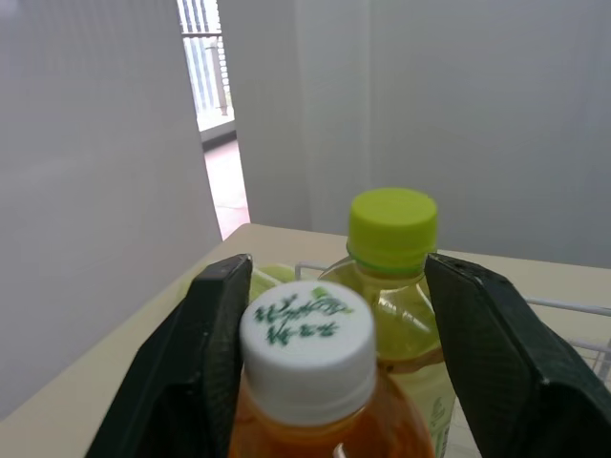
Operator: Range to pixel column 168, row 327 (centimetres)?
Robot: 6.7
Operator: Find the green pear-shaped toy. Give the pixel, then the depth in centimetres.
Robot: Green pear-shaped toy not found
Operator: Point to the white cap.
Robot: column 307, row 329
